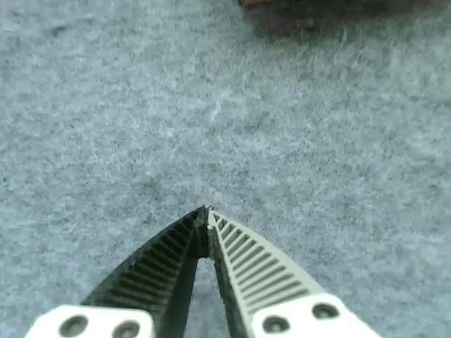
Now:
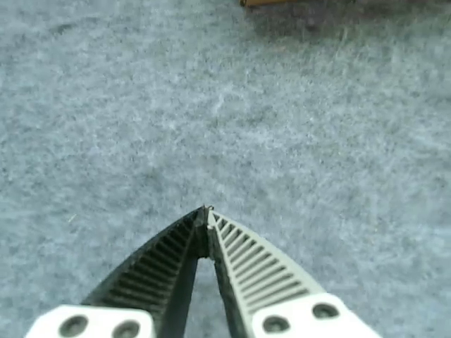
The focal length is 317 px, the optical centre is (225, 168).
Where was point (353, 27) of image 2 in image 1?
[353, 27]
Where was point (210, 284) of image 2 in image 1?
[208, 293]
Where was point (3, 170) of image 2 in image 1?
[4, 179]
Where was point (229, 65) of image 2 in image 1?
[226, 69]
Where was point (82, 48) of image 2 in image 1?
[79, 53]
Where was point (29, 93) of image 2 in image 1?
[27, 100]
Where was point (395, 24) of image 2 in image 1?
[396, 23]
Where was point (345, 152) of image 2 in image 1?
[342, 159]
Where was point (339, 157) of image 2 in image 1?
[335, 164]
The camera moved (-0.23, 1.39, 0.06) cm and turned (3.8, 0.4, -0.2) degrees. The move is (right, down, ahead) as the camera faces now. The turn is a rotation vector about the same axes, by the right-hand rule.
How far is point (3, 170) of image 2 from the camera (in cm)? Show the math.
Match in image 1: (4, 179)
Lens distortion: small
Without the rotation = (4, 179) rotated by (-3.8, -0.4, 0.2) degrees = (0, 199)
Parallax in y = 199 - 170 = 29 px
Pixels from centre = 199 - 168 = 31 px
Depth = (focal length × move down - pixels from centre × move ahead) / parallax = (317 × 1.39 - 31 × 0.06) / 29 = (440.63 - 1.86) / 29 = 438.77 / 29 = 15.1 cm
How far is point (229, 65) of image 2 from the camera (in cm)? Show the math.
Match in image 1: (226, 69)
Lens distortion: small
Without the rotation = (226, 69) rotated by (-3.8, -0.4, 0.2) degrees = (224, 92)
Parallax in y = 92 - 65 = 27 px
Pixels from centre = 92 - 168 = -76 px
Depth = (focal length × move down - pixels from centre × move ahead) / parallax = (317 × 1.39 - (-76) × 0.06) / 27 = (440.63 - (-4.56)) / 27 = 445.19 / 27 = 16.5 cm
